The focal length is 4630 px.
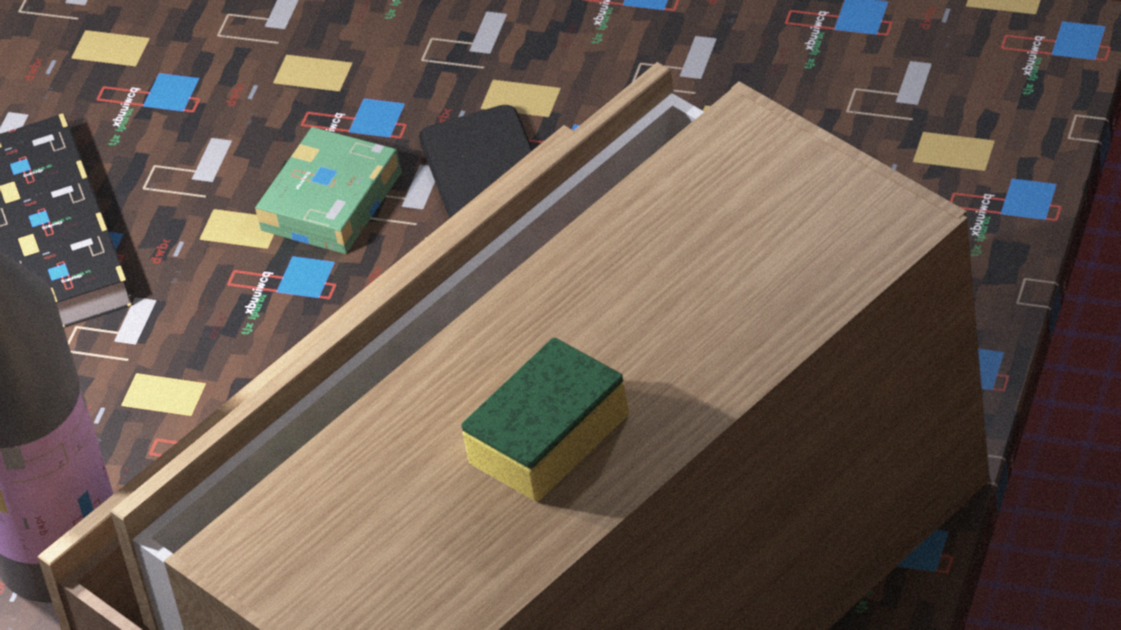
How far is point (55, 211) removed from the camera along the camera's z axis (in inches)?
128.65

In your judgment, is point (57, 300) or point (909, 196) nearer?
point (909, 196)

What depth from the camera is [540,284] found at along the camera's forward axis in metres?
2.85

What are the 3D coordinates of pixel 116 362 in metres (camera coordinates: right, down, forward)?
(-0.307, 0.033, 3.196)

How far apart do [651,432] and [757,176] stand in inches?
8.59

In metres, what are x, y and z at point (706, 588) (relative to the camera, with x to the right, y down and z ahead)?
(0.089, 0.167, 2.821)

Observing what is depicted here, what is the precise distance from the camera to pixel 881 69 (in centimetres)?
330.0

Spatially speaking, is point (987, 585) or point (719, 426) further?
point (987, 585)

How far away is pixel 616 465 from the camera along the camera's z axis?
2743 millimetres

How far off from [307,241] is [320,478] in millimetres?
507

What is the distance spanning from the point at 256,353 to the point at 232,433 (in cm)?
37.3

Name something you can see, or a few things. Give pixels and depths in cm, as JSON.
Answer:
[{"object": "box", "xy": [328, 190], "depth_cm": 325.0}]

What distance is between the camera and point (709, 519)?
9.141 feet

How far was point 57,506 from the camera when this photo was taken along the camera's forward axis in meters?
2.99

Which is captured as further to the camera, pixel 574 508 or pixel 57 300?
pixel 57 300

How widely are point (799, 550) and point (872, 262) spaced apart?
19.2 cm

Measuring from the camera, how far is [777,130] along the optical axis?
2.92 m

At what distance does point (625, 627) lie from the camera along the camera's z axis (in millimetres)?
2772
